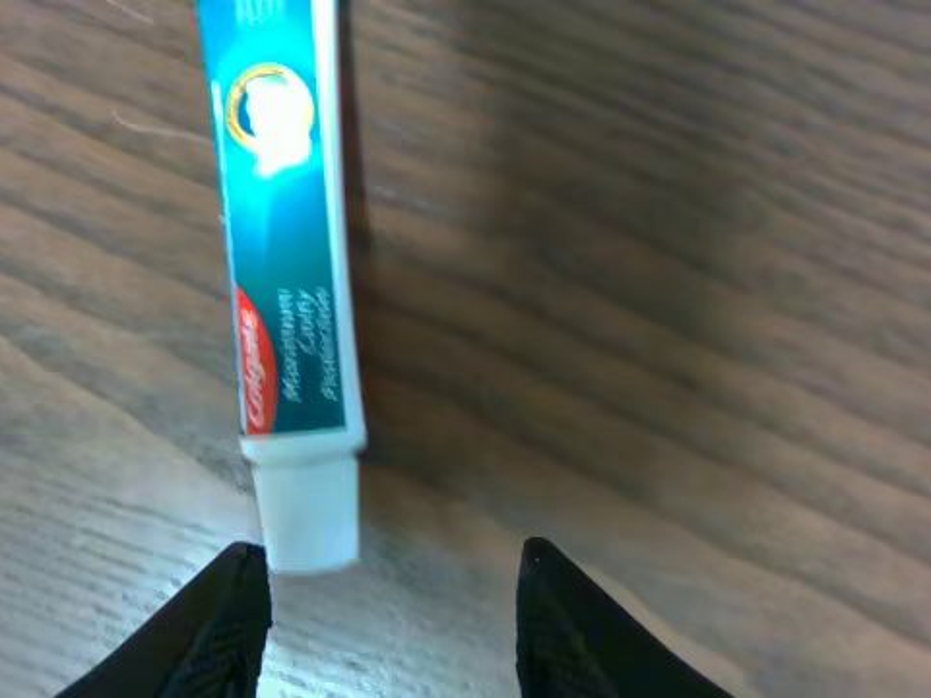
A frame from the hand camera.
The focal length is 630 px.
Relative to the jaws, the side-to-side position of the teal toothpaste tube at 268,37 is 1.7cm to the left.
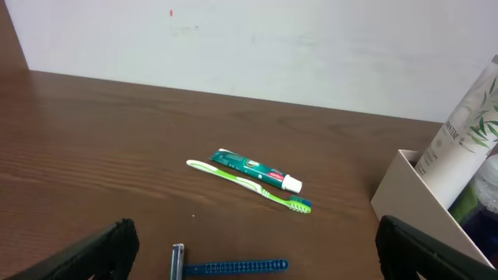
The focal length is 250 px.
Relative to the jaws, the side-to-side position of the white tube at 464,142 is 19.3cm to the right.
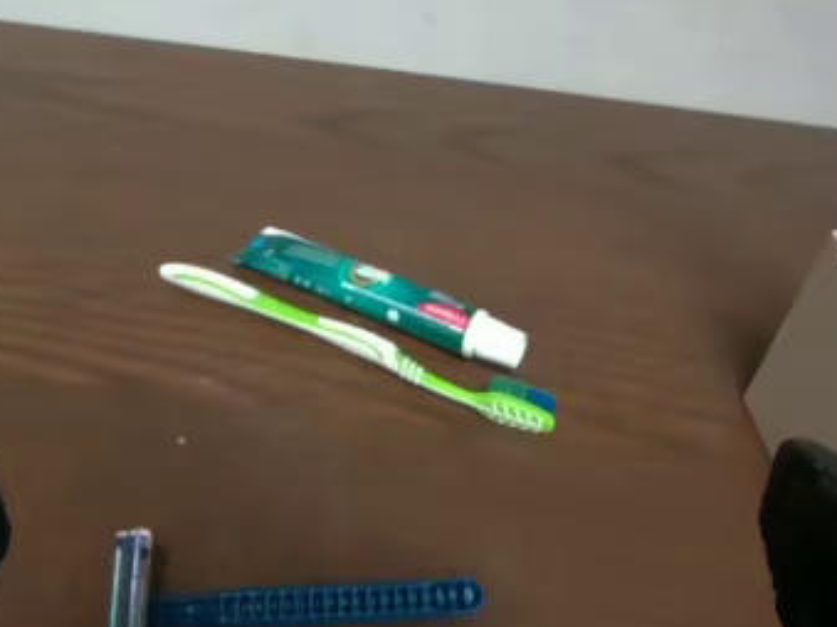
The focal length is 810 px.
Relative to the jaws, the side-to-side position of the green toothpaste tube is 1.5cm to the right.
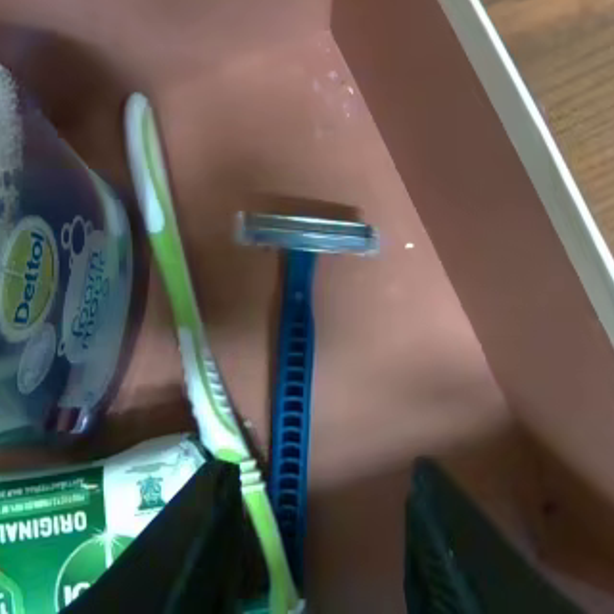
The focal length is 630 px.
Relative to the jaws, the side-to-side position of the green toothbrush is 2.4cm to the left.
